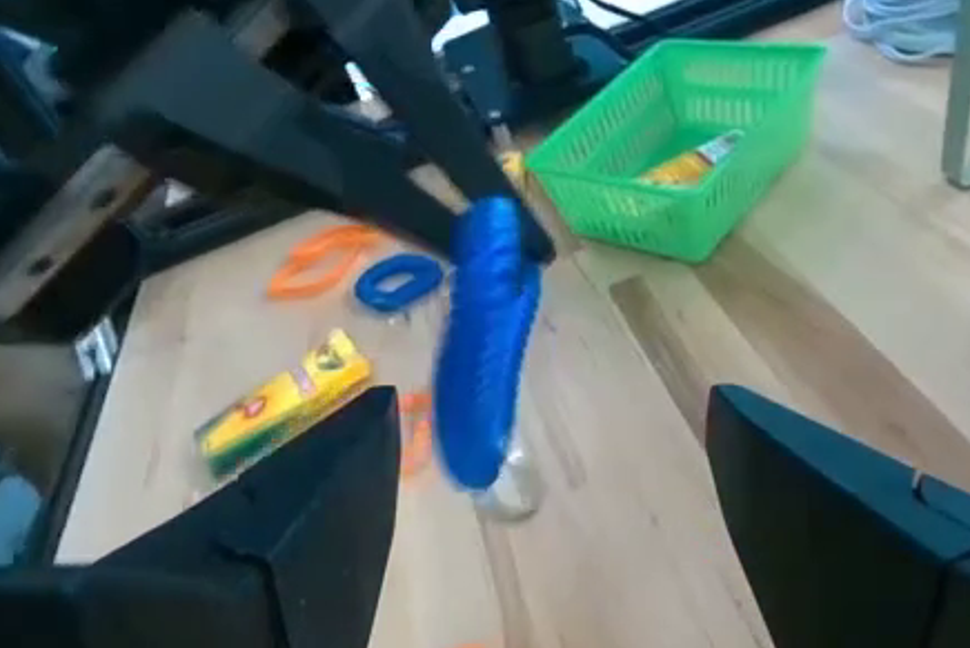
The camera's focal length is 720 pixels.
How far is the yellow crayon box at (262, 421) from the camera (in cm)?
36.4
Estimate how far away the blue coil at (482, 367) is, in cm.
12.4
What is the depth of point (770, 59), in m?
0.42
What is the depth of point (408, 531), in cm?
31.0
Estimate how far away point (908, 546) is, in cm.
6.2
